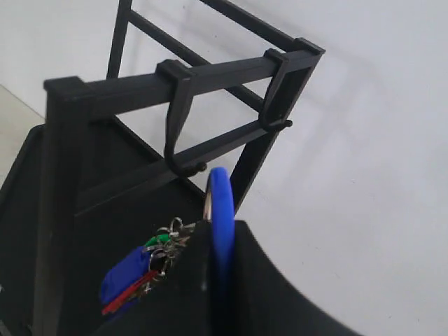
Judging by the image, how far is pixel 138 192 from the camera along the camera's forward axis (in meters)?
0.18

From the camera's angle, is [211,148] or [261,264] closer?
[261,264]

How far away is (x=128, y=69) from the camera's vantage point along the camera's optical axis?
537 mm

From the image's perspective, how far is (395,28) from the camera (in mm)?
343

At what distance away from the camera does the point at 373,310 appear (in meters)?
0.47

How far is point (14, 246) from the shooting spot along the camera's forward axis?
288 mm

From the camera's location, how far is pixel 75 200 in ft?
0.46

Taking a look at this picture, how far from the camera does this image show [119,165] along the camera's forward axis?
1.348ft

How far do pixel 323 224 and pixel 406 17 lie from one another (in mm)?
261

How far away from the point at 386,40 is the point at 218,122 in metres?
0.23

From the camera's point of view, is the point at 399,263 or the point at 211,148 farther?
the point at 399,263

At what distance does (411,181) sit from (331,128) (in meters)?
0.10

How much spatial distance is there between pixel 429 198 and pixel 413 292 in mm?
132

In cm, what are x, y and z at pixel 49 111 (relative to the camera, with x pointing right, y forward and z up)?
(-5.6, 11.3, 1.4)

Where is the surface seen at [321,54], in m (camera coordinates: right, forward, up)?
(0.075, 0.267, 0.076)

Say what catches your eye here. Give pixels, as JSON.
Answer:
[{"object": "black prong", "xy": [183, 165]}]

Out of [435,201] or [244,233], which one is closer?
[244,233]

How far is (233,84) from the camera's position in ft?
0.61
